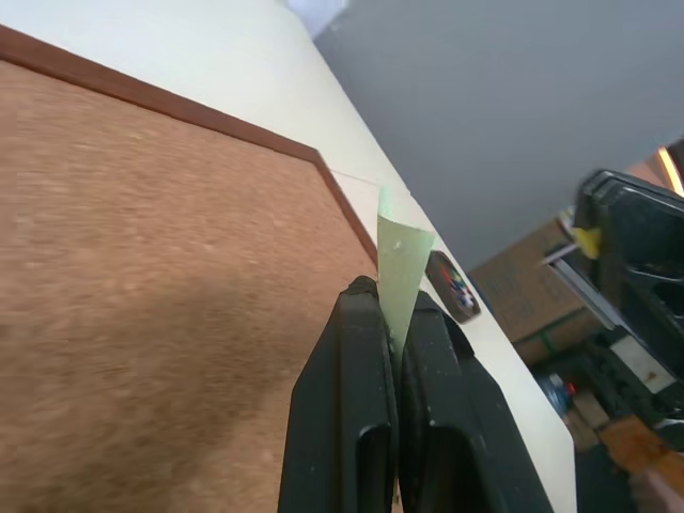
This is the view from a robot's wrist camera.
- farther target (pixel (x=30, y=326), the green note @ (x=405, y=265)): Pixel (x=30, y=326)
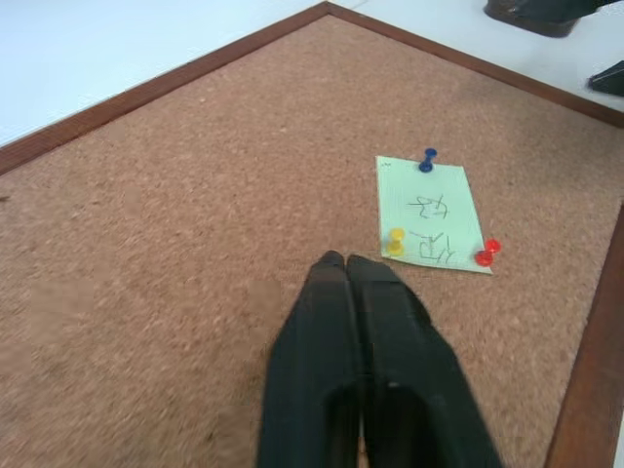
- farther target (pixel (x=284, y=180), the yellow pushpin @ (x=396, y=242)): Pixel (x=284, y=180)
